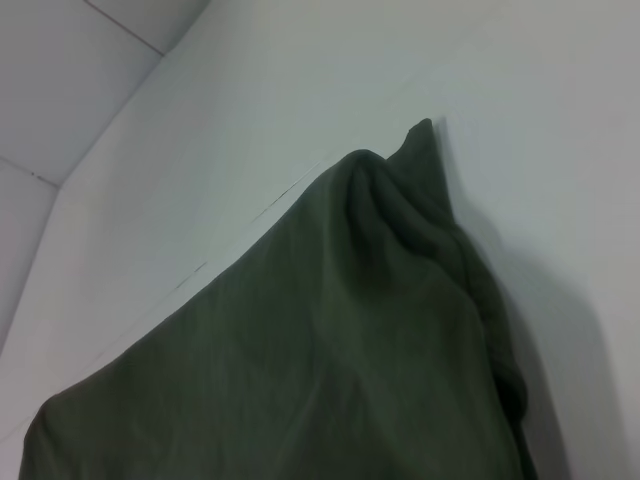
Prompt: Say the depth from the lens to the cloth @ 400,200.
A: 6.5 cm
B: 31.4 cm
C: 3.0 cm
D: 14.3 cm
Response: B

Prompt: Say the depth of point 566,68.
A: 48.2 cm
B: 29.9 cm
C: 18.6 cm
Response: B

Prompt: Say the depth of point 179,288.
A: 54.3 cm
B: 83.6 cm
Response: A

